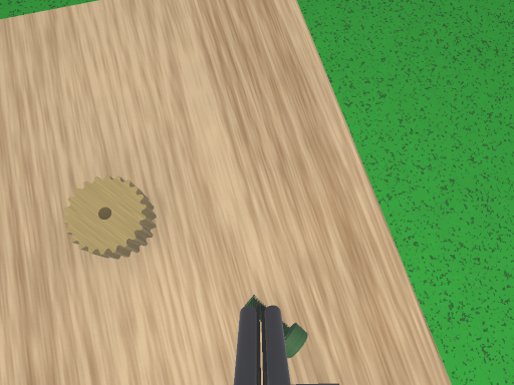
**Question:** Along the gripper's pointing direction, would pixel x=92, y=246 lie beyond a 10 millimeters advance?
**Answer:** yes

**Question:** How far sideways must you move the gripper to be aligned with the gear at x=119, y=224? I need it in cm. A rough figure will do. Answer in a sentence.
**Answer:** The TCP must translate sideways to align with the gear at x=119, y=224, by 7 centimeters left.

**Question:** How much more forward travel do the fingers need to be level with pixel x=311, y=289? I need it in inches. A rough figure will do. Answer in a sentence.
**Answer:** Depth-wise, along the approach, pixel x=311, y=289 lies in front of the fingers by 2 inches.

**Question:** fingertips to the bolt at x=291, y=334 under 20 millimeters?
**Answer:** no

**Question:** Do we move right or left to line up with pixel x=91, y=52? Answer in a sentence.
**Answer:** In the photo, pixel x=91, y=52 is found to the left of the gripper.

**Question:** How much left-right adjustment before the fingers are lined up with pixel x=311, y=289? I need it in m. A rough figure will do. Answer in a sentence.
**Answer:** The horizontal offset in the image from the tool tip to pixel x=311, y=289 is 0.03 meters right.

